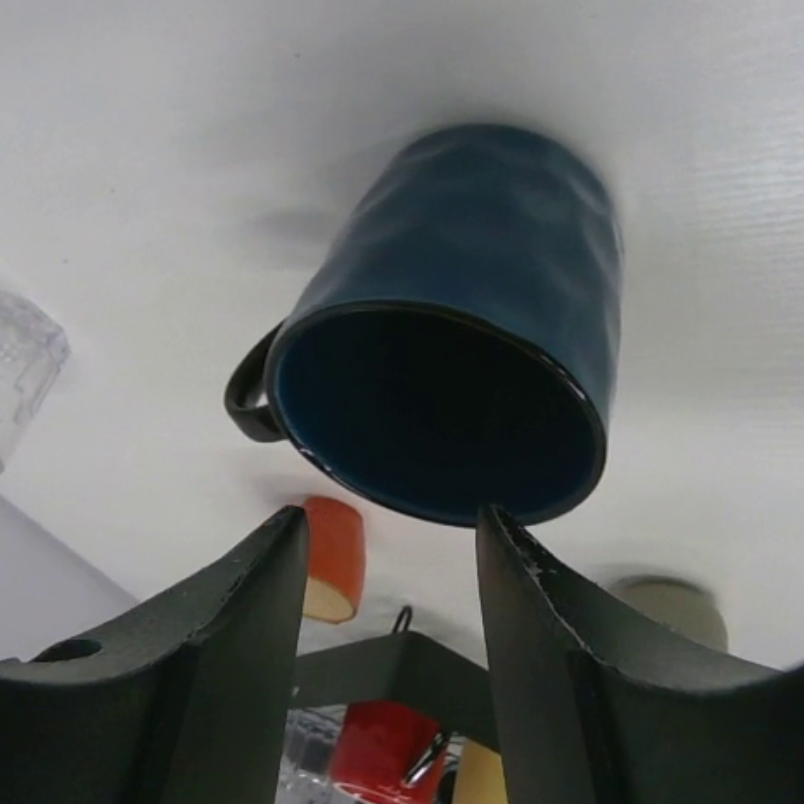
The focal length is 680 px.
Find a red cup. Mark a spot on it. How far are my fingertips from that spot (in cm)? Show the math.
Where the fingertips would meet: pixel (391, 512), depth ≈ 14.9 cm
Red cup: pixel (391, 751), depth ≈ 49.7 cm
Ahead = object depth - fingertip depth = 49.7 - 14.9 = 34.8 cm
Right of the fingertips ≈ -0.8 cm
Down from the fingertips ≈ 22.4 cm
Distance = √(ahead² + right² + down²) = √(34.8² + (-0.8)² + 22.4²) = 41.4 cm
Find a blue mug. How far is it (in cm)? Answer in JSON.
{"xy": [436, 370], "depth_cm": 23.5}
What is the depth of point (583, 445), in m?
0.17
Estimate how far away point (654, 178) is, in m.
0.19
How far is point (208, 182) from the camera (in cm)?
23.9
